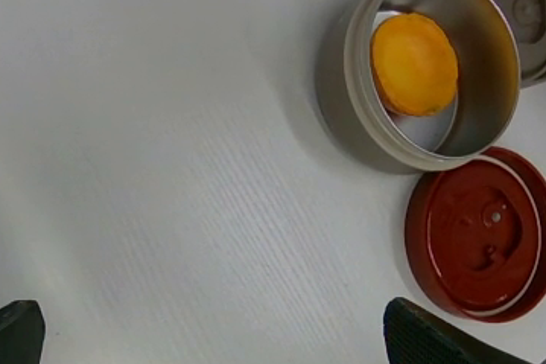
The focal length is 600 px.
<question>To tow the red lid toward the nearer side edge of the picture, do you pull it left?
Options: no | yes</question>
<answer>no</answer>
<question>If you covered the right half of this photo with your hand, would most of the red lid still be visible?
Options: no | yes</question>
<answer>no</answer>
